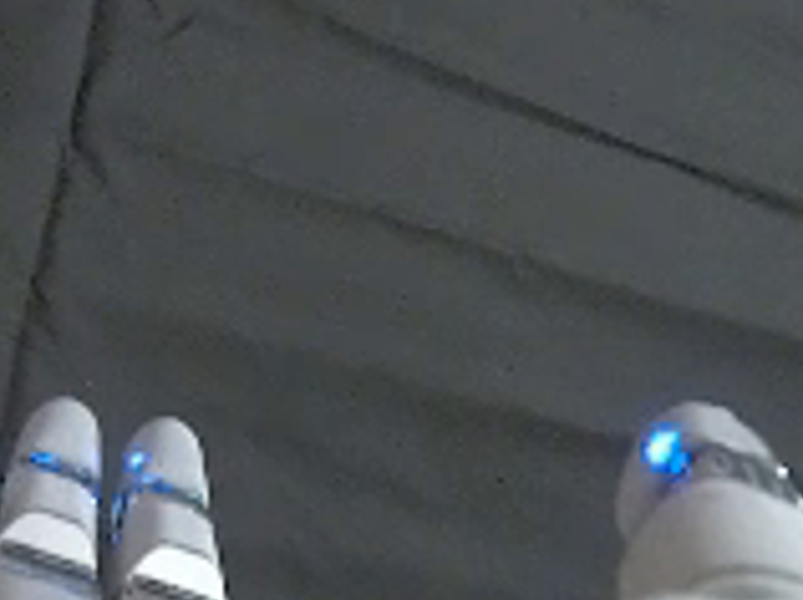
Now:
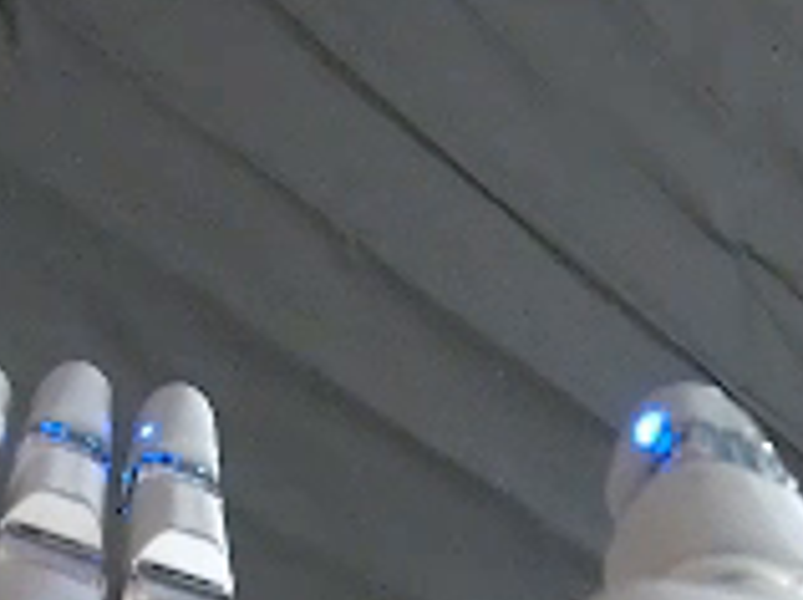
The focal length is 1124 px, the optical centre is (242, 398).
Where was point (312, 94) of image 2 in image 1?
[428, 117]
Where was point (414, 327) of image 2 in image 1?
[609, 327]
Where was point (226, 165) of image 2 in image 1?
[359, 227]
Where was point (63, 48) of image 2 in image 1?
[156, 168]
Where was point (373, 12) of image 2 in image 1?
[467, 5]
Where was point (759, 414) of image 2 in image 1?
out of view
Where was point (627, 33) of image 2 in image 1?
out of view
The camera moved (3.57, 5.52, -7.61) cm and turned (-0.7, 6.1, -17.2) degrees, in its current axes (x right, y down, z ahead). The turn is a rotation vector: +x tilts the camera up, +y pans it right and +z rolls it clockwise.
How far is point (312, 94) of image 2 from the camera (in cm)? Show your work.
Same point in image 1: (428, 117)
Lens distortion: small, but non-square pixels can throw off triangulation
Depth by eye ≈ 76.4 cm
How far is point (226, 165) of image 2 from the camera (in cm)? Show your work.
Same point in image 1: (359, 227)
Lens distortion: small, but non-square pixels can throw off triangulation
Depth by eye ≈ 74.3 cm
